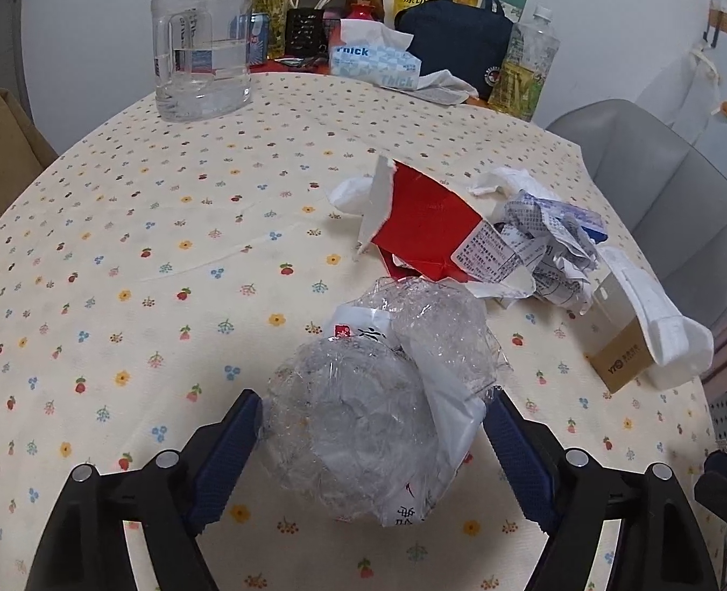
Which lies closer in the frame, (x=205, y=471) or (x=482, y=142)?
(x=205, y=471)

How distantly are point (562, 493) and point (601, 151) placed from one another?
658 millimetres

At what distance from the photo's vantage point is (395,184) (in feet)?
0.430

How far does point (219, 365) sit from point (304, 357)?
0.047 m

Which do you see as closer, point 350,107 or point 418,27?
point 350,107

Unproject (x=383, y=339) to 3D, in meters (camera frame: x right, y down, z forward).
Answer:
(0.007, 0.015, 0.110)

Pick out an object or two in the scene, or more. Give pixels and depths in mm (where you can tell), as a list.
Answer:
- torn red carton [424,218]: 151 mm
- flowered tablecloth [128,282]: 150 mm
- crushed clear plastic bottle [376,418]
- dark blue bag [456,41]: 448 mm
- water jug [204,47]
- tissue box [371,62]: 405 mm

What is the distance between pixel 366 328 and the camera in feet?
0.370

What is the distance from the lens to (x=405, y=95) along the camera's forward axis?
416 millimetres

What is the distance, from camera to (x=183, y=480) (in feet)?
0.212

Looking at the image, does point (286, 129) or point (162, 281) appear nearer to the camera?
point (162, 281)

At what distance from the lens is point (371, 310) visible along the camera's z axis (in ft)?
0.378

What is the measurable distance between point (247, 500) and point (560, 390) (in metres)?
0.156

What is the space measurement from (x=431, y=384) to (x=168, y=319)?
0.407 ft

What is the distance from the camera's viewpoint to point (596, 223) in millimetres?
176

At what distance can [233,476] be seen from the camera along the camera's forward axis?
0.274ft

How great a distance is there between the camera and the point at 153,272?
157 millimetres

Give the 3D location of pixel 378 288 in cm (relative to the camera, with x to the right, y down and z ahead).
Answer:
(0.5, -0.3, 12.4)
